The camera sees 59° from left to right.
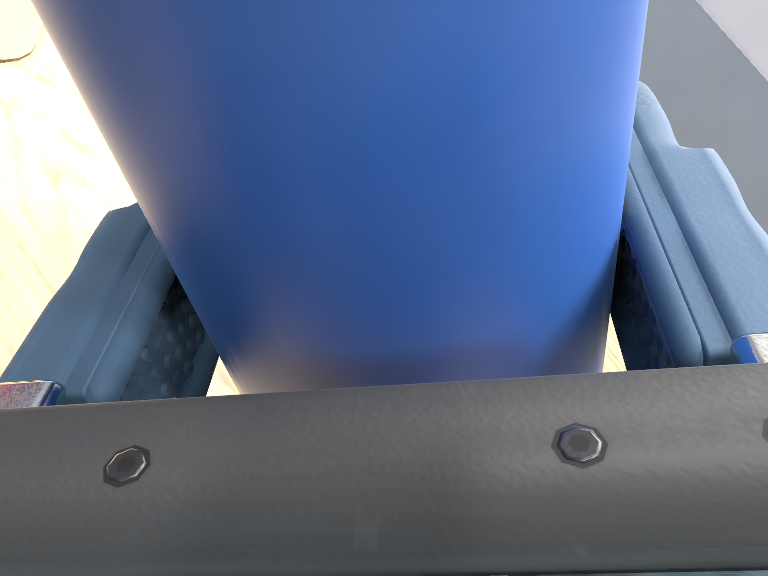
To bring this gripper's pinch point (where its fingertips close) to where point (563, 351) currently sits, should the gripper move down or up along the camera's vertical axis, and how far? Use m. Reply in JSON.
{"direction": "down", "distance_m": 0.037}

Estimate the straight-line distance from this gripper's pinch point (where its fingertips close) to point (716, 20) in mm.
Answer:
464

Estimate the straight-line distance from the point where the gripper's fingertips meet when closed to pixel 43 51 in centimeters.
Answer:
21.6

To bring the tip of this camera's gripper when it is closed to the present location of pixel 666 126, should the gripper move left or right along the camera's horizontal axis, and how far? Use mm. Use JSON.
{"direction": "right", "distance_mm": 44}

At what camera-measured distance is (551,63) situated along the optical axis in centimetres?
6.7

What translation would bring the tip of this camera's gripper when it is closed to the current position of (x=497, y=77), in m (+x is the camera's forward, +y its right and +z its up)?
(-0.087, 0.005, -0.008)

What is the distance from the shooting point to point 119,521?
62 mm

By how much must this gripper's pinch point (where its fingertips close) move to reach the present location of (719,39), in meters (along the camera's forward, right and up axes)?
(0.358, 0.245, 0.158)

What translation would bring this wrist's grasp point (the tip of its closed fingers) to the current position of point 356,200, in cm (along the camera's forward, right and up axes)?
(-8.0, -0.8, -1.8)

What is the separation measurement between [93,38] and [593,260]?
0.221 feet

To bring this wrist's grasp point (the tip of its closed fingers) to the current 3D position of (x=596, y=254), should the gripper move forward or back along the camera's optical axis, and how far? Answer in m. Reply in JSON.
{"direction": "back", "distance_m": 0.056}

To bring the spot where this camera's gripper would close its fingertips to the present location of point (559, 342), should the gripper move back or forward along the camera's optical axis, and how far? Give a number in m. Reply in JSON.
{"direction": "back", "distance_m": 0.051}

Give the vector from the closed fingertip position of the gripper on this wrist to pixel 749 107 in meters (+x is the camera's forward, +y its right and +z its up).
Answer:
(0.357, 0.267, 0.107)

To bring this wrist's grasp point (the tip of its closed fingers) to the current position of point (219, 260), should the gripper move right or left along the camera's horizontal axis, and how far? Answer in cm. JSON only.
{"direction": "left", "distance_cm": 2.5}

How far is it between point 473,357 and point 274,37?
5.0 centimetres

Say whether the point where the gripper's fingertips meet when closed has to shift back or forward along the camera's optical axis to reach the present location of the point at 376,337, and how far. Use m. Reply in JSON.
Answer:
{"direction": "back", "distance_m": 0.065}

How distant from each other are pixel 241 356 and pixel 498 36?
0.061 meters

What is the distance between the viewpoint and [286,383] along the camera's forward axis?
0.328ft

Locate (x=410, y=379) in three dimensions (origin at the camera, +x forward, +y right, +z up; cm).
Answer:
(9.3, 0.4, -1.2)

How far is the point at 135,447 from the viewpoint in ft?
0.225
